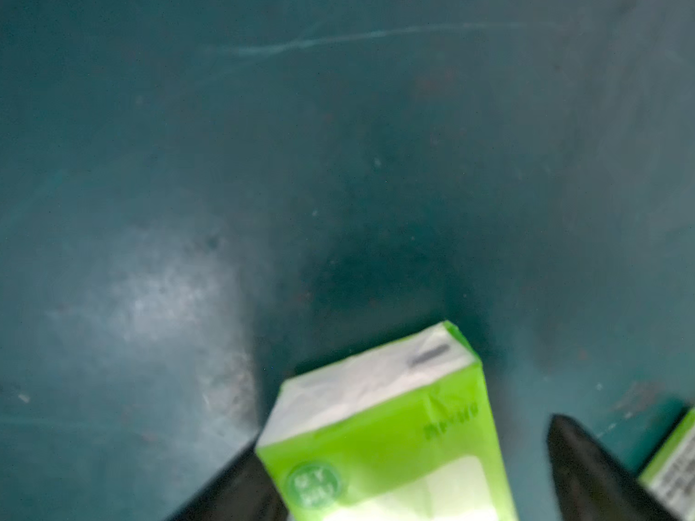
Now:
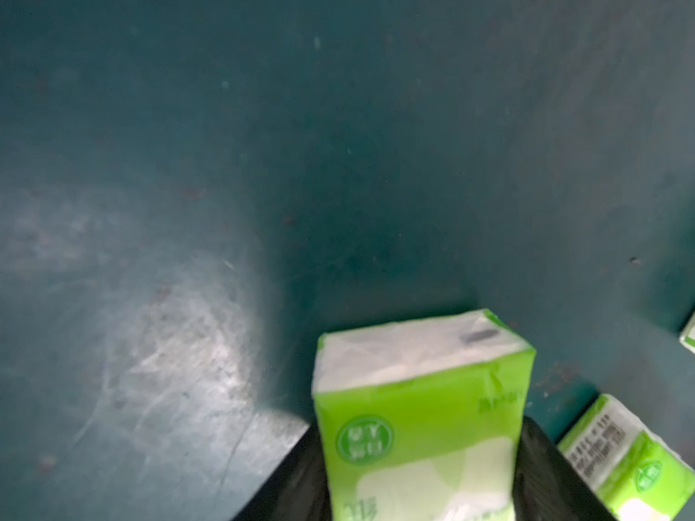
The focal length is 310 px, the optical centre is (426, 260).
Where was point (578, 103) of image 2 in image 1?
[621, 139]
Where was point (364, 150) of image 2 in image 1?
[428, 228]
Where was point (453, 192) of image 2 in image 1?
[510, 245]
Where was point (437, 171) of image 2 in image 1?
[493, 231]
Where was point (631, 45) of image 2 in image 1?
[668, 71]
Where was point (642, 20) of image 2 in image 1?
[677, 46]
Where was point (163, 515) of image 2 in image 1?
out of view
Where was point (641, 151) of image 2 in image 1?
out of view
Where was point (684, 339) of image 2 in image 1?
out of view
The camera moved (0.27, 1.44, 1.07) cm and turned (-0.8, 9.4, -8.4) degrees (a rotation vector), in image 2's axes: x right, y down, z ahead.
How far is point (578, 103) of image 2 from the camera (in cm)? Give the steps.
Match in image 1: (621, 139)
Lens distortion: small, but non-square pixels can throw off triangulation
Estimated depth ≈ 8.6 cm
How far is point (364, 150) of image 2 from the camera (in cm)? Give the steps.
Match in image 1: (428, 228)
Lens distortion: small
Without the rotation = (428, 228) rotated by (0.8, -9.4, 8.4) degrees = (382, 220)
Shift in y = 220 − 150 = 70 px
Pixels from centre = 220 − 260 = -40 px
Depth = (focal length × move down − pixels from centre × move ahead) / shift = (310 × 1.44 − (-40) × 1.07) / 70 = (446.4 − (-42.8)) / 70 = 489.2 / 70 = 7.0 cm
